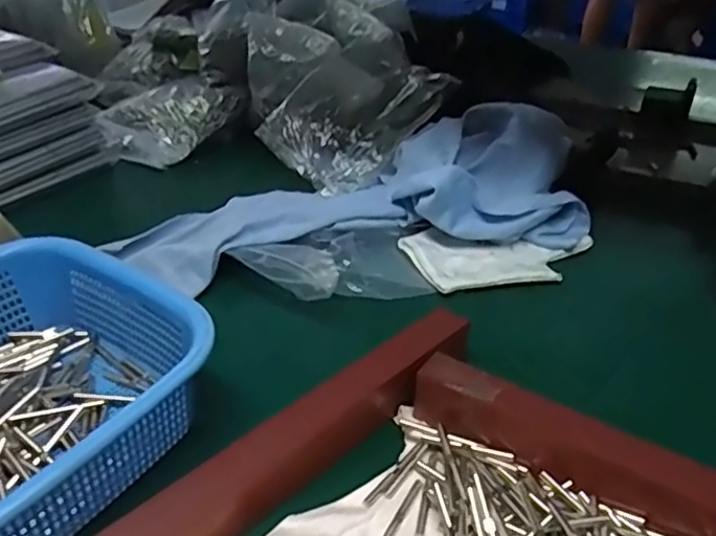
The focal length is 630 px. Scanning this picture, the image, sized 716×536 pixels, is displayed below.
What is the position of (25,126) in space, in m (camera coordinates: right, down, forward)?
(-0.327, -0.140, 0.619)

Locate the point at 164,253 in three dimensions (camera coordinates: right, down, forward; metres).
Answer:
(-0.162, -0.012, 0.527)

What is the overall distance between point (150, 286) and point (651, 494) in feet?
1.098

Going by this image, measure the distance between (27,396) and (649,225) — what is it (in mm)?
575

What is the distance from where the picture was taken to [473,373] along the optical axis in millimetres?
384

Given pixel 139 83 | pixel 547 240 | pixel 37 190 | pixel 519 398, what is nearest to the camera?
pixel 519 398

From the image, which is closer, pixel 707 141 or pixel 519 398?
pixel 519 398

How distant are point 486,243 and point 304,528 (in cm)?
31.2

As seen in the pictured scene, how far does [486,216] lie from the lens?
558 mm

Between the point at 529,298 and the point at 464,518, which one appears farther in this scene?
the point at 529,298

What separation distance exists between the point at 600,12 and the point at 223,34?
7.249 ft

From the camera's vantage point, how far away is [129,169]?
0.698 metres

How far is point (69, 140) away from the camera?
25.93 inches

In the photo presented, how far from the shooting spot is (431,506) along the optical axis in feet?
1.139

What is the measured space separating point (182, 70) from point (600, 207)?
547 millimetres

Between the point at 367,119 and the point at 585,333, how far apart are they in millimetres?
331

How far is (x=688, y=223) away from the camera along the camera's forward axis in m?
0.627

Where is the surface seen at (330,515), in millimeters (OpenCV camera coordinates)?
(-15, 134, 339)

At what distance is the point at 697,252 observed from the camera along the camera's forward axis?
62.6 centimetres

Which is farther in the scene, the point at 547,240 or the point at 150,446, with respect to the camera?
the point at 547,240

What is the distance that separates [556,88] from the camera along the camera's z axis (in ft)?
2.938

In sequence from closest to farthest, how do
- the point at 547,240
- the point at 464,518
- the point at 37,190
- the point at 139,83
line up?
the point at 464,518
the point at 547,240
the point at 37,190
the point at 139,83

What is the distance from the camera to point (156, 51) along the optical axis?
0.845m
